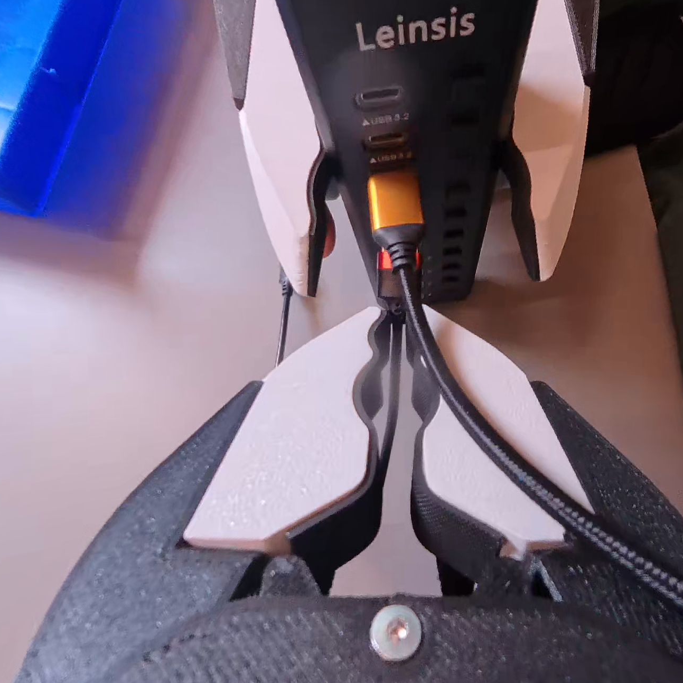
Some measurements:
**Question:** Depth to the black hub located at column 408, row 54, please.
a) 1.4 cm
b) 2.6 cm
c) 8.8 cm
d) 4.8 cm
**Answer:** c

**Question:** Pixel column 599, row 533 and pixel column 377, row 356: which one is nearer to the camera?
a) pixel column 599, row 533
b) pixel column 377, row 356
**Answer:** a

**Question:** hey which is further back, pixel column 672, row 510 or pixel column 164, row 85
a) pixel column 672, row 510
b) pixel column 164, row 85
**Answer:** b

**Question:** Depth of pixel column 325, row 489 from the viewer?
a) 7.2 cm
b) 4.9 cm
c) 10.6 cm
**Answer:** a

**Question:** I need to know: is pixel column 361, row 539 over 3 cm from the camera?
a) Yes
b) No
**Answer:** a

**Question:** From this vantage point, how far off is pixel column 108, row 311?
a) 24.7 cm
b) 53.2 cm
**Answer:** a

